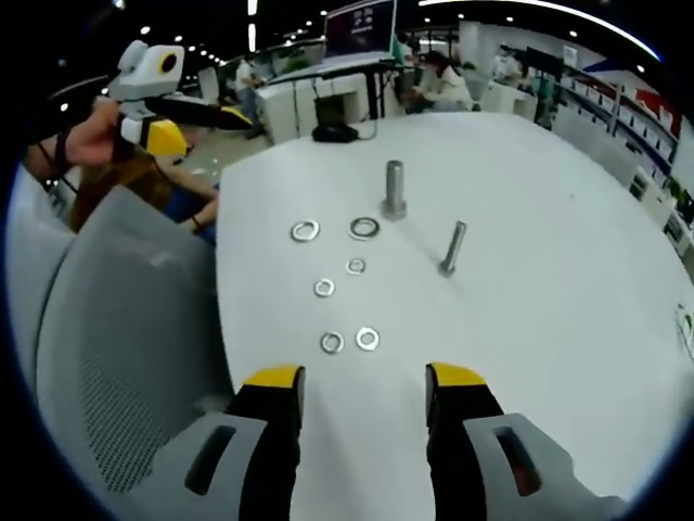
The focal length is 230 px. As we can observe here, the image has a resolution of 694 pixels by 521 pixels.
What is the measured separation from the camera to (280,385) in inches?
3.25

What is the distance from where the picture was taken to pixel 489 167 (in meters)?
0.346

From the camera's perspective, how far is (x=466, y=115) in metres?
0.592

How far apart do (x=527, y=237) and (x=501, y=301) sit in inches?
4.59

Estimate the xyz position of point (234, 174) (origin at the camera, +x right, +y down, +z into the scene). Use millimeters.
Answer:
(-258, -192, 412)

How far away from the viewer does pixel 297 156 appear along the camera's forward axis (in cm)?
41.7

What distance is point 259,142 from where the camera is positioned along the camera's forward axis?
2785mm

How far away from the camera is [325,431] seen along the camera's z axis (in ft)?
0.440

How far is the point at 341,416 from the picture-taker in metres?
0.141

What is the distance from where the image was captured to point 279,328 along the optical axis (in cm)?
19.1

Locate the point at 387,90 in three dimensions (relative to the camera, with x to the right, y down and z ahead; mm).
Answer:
(316, -1764, 1831)

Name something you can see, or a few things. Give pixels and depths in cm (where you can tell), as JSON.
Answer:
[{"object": "large upright bolt", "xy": [395, 189], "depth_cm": 23.9}, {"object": "grey chair", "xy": [107, 358]}, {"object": "thinner small upright bolt", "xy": [453, 248], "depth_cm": 18.6}]

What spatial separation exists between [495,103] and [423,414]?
343.2cm

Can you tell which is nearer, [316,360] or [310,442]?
[310,442]

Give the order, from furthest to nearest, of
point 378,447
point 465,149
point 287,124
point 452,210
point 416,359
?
point 287,124, point 465,149, point 452,210, point 416,359, point 378,447

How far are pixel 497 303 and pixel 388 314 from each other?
0.344ft

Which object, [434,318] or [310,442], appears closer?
[310,442]

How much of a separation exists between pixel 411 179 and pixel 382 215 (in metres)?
0.098
